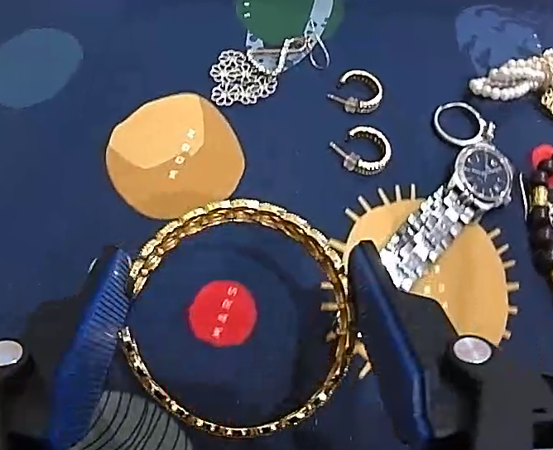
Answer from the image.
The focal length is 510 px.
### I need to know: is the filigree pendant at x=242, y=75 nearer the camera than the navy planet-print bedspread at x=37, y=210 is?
no

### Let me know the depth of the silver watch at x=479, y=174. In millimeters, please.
Around 169 mm.

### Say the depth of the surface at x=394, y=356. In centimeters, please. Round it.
The camera is 9 cm from the surface at x=394, y=356.

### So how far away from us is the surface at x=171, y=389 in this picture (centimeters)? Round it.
13 cm or so.

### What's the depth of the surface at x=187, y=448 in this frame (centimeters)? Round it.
Close to 13 cm.

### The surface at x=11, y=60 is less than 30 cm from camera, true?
yes

